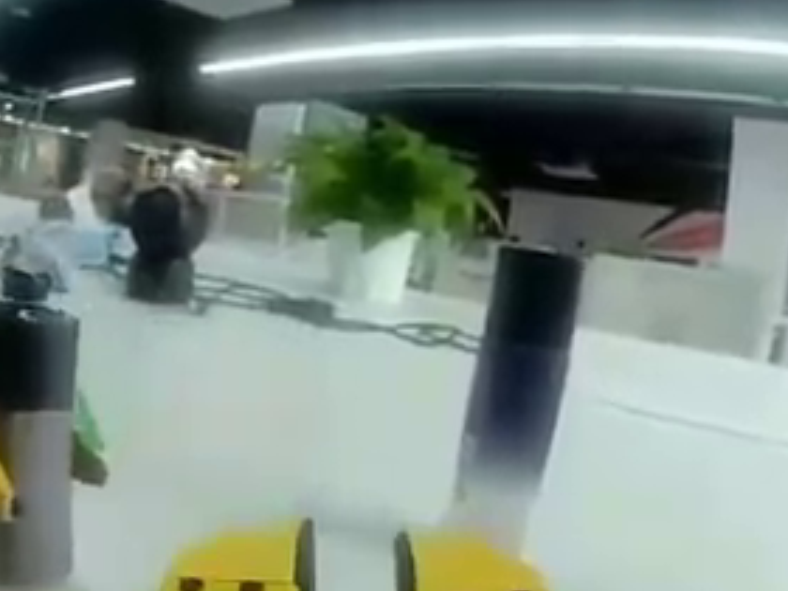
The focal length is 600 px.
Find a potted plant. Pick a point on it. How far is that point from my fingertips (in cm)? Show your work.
Where the fingertips would meet: pixel (429, 482), depth ≈ 12.8 cm
Potted plant: pixel (381, 187), depth ≈ 96.7 cm
Forward = object depth - fingertip depth = 96.7 - 12.8 = 83.9 cm
Right of the fingertips ≈ -0.9 cm
Down from the fingertips ≈ -14.0 cm
Distance = √(forward² + right² + down²) = √(83.9² + (-0.9)² + (-14.0)²) = 85.1 cm
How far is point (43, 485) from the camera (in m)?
0.132
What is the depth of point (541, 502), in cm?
27.3
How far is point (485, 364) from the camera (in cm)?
22.3
